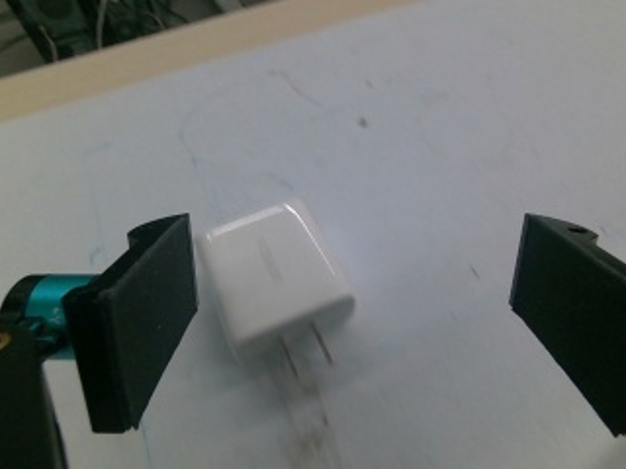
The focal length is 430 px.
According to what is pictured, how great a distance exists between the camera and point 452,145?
0.22 meters

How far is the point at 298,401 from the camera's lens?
0.16 meters

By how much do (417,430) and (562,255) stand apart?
3.53 inches

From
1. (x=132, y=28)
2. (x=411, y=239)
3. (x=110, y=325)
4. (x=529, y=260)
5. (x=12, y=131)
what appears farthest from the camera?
(x=132, y=28)

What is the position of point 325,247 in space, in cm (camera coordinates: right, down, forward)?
(0.5, 0.5, 16.0)

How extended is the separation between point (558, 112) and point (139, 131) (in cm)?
23.2

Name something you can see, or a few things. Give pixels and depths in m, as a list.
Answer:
- white plug adapter [276,276]: 0.152 m

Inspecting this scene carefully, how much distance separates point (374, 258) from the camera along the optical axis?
18.7cm

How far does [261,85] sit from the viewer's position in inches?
10.03

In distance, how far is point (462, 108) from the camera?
9.33 inches

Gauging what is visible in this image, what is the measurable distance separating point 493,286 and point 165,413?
13.9 centimetres

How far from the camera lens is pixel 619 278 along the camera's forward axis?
7.3cm

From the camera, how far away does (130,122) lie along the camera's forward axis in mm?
242

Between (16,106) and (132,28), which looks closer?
(16,106)

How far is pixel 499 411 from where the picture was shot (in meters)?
0.15

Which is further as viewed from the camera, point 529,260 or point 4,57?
point 4,57

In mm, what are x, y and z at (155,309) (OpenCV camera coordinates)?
(-32, 15, 85)

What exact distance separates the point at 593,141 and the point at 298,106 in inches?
6.27
